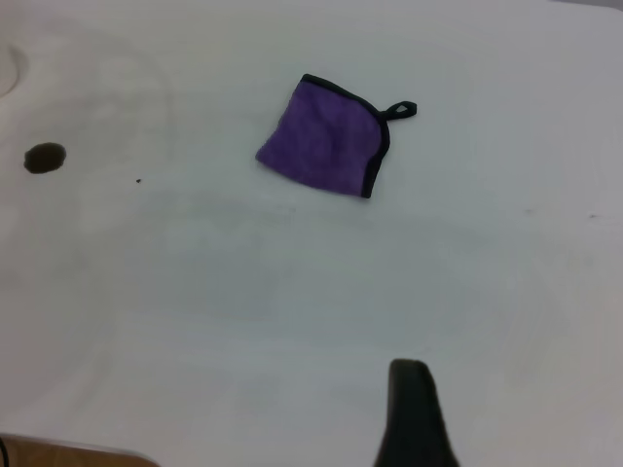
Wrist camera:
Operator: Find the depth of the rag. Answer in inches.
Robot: 23.2 inches
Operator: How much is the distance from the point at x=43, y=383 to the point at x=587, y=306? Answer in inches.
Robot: 17.9 inches
